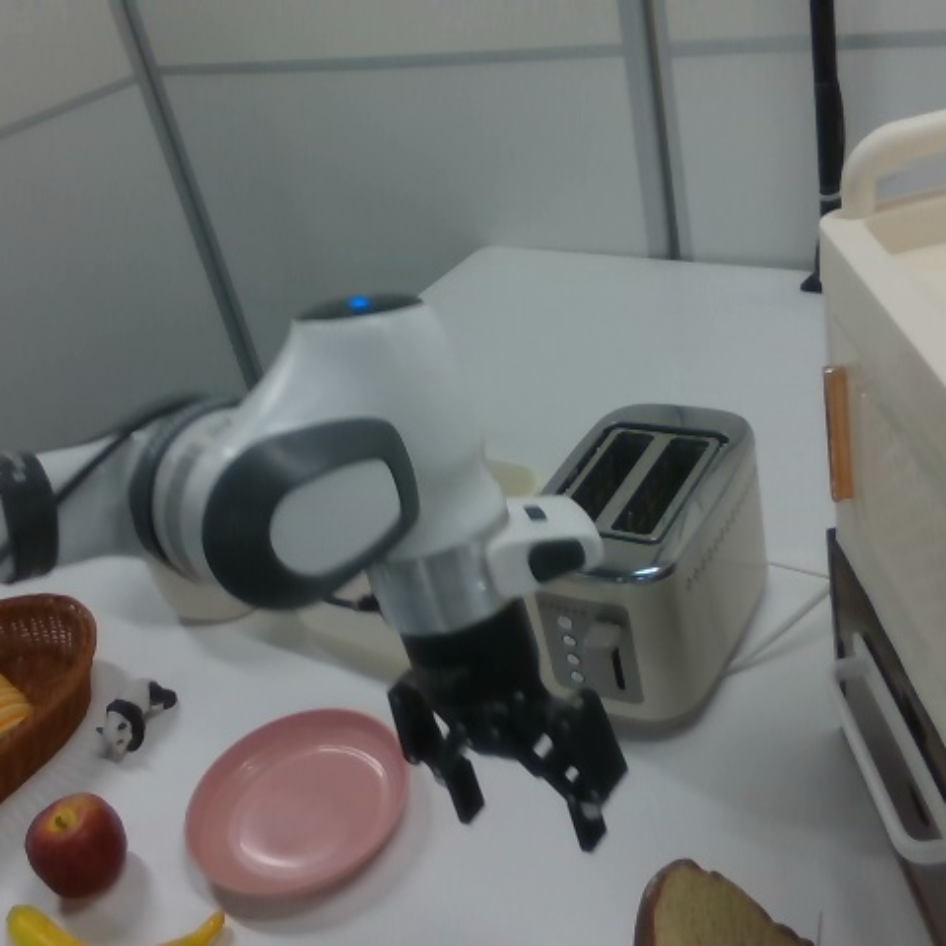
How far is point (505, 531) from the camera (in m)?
0.65
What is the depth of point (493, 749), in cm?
71.6
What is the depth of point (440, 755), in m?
0.75
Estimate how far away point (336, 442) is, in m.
0.58
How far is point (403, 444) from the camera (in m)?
0.60
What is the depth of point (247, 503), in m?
0.56
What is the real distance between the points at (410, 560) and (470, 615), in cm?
4.6
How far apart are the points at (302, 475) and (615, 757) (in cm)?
26.3
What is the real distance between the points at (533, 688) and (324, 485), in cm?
19.8
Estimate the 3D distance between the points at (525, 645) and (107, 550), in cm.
23.8
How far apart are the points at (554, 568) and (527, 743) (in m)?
0.11
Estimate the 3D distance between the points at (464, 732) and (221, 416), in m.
0.24
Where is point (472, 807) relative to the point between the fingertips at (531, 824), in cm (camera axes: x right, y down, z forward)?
-3.6, -0.4, 2.5
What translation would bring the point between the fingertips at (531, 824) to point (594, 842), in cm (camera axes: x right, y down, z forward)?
3.5, 0.0, -3.4
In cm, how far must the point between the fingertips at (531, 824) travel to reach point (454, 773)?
5.7
